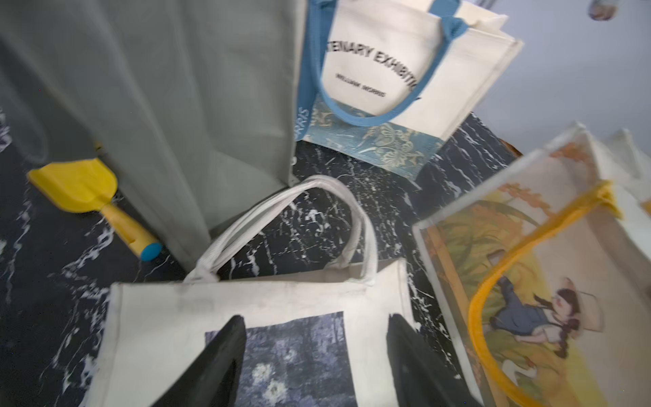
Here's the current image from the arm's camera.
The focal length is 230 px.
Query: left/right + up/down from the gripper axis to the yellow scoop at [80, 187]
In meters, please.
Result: left by 0.318 and down by 0.037
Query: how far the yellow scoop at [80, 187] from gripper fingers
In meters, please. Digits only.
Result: 0.386
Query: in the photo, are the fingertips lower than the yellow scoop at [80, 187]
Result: yes
